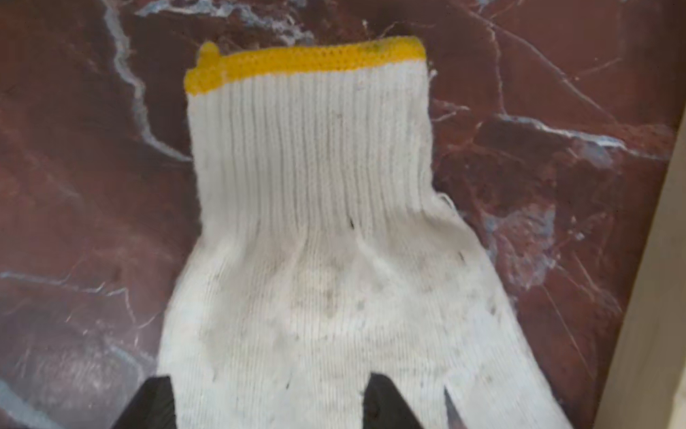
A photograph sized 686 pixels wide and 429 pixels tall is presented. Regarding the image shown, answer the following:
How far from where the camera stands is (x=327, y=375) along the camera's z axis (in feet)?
0.501

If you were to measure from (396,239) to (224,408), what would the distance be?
71mm

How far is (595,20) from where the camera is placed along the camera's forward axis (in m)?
0.151

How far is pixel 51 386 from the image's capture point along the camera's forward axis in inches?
5.59

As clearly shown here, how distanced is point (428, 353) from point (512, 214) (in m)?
0.049

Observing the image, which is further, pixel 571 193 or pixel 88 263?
pixel 571 193

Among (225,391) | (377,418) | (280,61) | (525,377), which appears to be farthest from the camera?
(525,377)

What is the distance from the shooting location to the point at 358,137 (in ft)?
0.444

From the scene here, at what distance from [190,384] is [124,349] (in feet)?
0.081

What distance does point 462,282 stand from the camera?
0.151 meters

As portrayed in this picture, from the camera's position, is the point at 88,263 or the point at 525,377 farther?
the point at 525,377

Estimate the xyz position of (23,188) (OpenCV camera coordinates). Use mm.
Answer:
(-99, -7, 128)

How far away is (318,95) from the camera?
5.08 inches

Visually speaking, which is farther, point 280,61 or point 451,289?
point 451,289

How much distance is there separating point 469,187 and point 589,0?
0.215ft

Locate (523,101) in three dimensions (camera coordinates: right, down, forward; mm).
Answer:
(55, -34, 152)

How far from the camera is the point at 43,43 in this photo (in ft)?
0.393

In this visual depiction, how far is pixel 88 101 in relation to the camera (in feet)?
0.414

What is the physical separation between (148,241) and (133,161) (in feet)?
0.079

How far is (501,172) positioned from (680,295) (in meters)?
0.058

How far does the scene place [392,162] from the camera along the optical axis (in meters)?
0.140

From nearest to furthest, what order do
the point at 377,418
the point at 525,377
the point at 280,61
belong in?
1. the point at 377,418
2. the point at 280,61
3. the point at 525,377

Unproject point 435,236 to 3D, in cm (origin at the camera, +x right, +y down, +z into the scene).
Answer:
(2.7, 0.5, 14.8)
